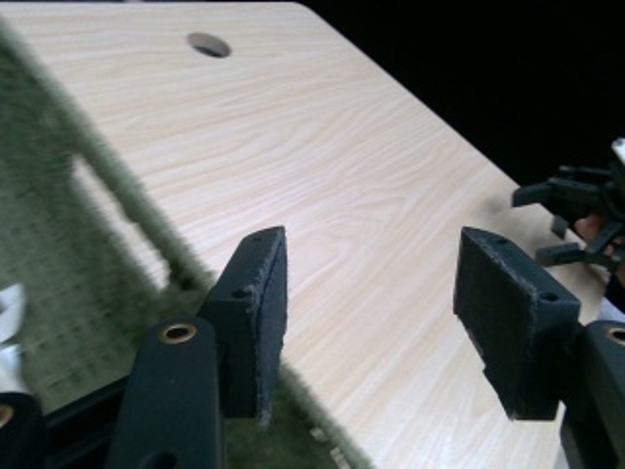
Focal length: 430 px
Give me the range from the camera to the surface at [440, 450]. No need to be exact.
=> About 28cm
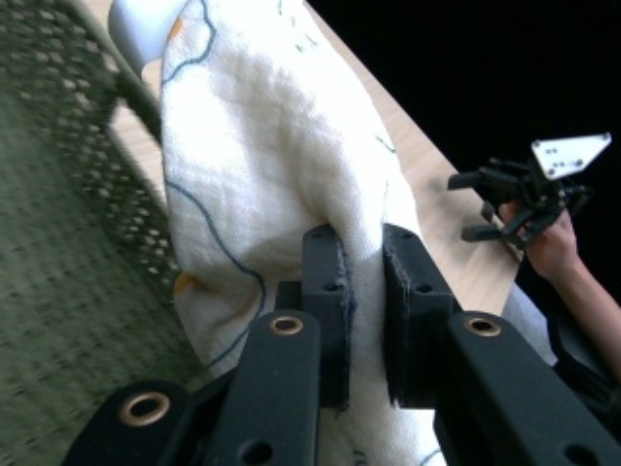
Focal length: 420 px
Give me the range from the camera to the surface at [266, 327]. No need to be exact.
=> About 7cm
